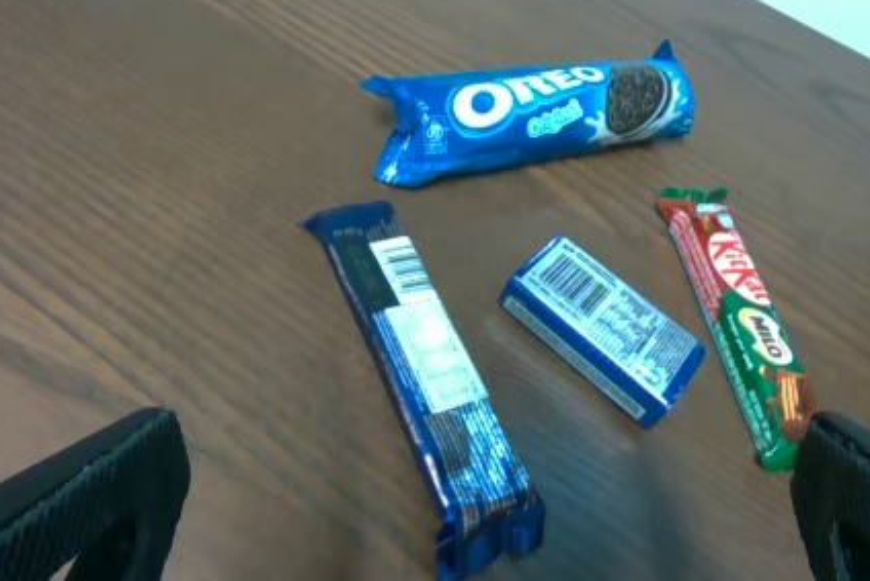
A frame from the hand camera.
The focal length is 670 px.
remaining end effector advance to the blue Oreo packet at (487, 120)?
21.4 cm

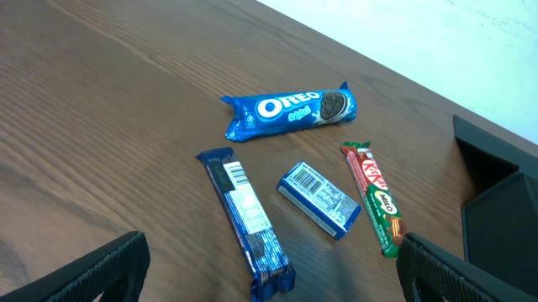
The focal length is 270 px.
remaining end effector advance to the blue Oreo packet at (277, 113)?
21.7 cm

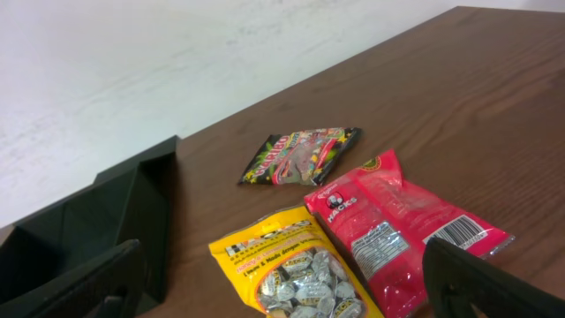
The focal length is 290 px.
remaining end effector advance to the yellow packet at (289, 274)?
10.0 cm

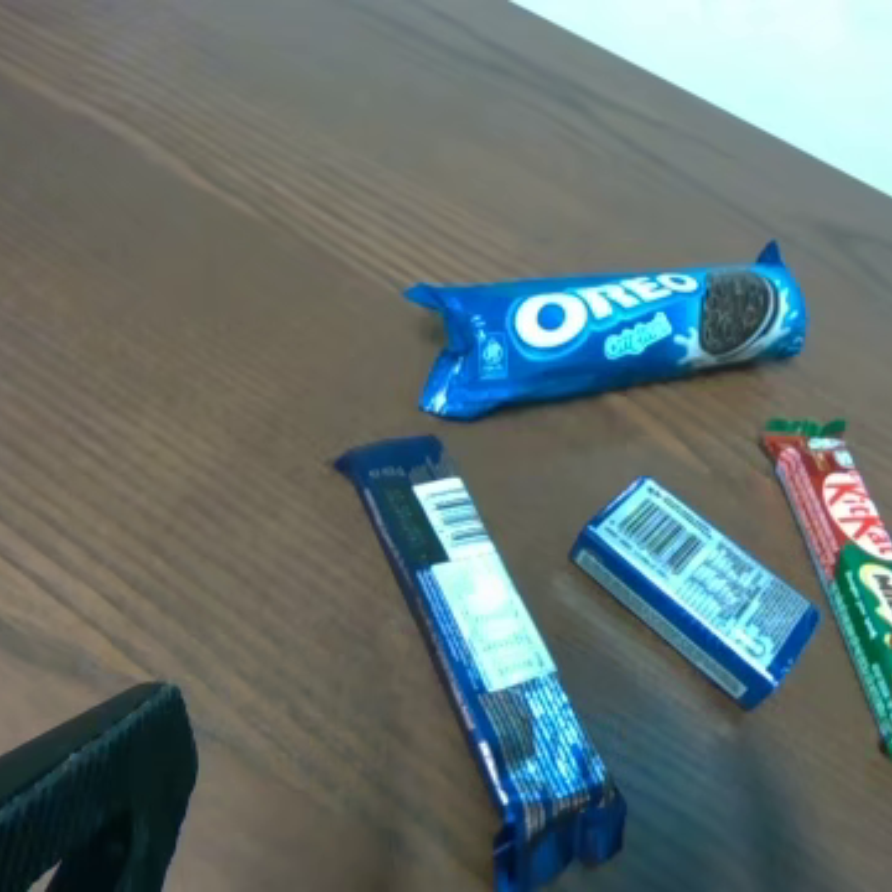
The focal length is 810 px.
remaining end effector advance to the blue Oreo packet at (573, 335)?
21.7 cm

